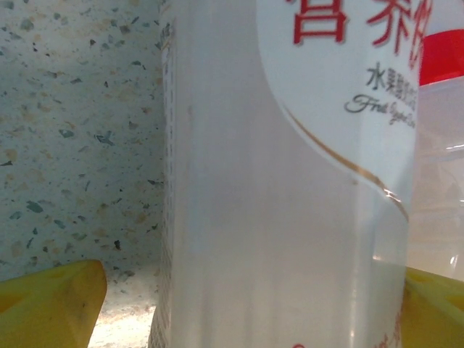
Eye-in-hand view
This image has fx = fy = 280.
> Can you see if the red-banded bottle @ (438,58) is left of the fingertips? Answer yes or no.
no
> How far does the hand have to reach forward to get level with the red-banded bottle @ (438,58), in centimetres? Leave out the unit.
2.1
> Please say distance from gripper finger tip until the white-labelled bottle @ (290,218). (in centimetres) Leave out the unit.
4.9
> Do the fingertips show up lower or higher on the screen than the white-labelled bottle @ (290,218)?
lower
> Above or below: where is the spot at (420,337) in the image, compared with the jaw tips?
below
